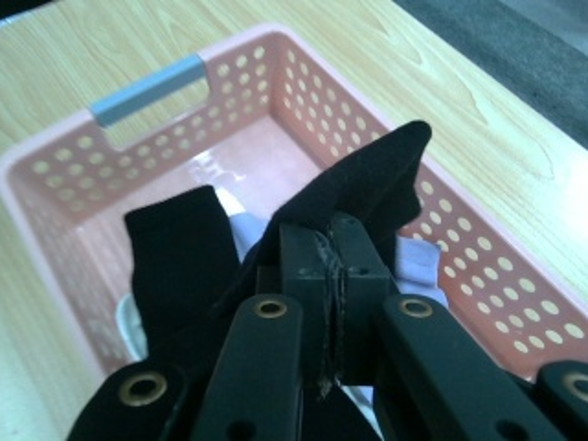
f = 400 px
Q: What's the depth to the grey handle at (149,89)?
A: Somewhere near 25.6cm.
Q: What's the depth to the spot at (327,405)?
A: Somewhere near 23.4cm.
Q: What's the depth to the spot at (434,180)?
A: Somewhere near 23.4cm.
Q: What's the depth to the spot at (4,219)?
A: Somewhere near 30.2cm.
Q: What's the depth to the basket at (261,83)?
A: Somewhere near 31.3cm.
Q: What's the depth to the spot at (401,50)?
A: Somewhere near 38.6cm.
